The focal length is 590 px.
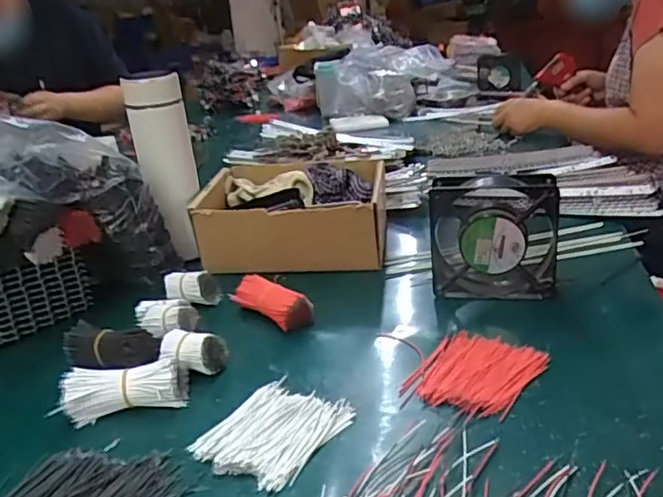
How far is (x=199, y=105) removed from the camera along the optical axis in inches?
68.10

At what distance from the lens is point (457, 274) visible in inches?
23.32

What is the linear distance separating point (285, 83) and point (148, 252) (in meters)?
1.255

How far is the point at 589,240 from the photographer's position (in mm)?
684

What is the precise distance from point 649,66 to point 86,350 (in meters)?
1.005

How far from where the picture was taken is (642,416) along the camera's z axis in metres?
0.414

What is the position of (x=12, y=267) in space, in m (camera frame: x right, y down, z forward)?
(-0.298, 0.018, 0.557)

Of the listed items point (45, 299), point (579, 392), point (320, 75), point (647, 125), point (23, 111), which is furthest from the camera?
point (320, 75)

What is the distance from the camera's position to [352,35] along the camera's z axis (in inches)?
90.67

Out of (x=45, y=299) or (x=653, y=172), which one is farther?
(x=653, y=172)

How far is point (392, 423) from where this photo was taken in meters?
0.440

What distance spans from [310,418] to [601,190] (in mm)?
527

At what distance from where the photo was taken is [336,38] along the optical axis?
199.5cm

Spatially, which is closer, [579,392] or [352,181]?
[579,392]

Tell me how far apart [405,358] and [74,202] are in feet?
1.150

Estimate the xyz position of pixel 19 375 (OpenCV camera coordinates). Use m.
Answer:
(-0.272, 0.111, 0.519)

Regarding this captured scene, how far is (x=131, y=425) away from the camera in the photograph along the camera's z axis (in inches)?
18.15

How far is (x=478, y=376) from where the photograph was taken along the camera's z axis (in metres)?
0.464

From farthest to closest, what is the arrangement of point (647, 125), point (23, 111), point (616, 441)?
point (23, 111) > point (647, 125) > point (616, 441)

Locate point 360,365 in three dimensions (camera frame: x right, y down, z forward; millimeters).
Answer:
(25, 100, 507)

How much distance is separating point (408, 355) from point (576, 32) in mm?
1045

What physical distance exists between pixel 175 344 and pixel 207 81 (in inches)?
52.18

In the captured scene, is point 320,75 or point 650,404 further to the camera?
point 320,75
